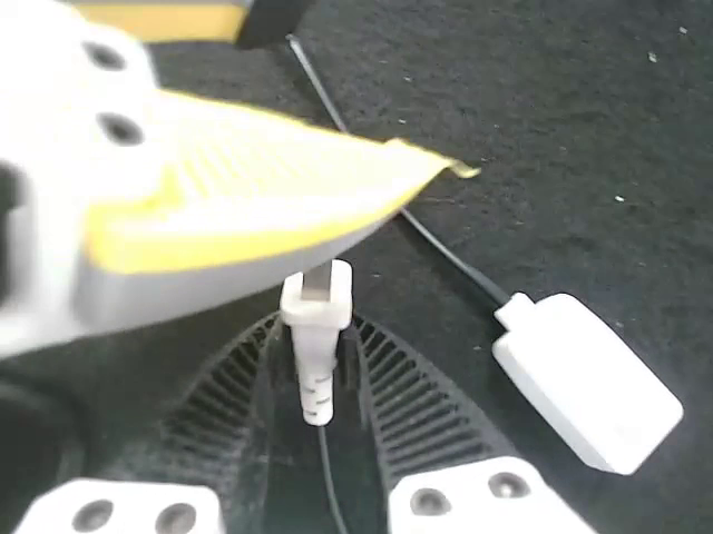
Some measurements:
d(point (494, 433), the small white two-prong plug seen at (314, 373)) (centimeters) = 5.1
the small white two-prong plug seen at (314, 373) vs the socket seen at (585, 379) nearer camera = small white two-prong plug
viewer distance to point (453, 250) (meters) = 0.173
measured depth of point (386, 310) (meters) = 0.166
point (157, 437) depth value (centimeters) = 8.5
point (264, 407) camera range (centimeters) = 9.6
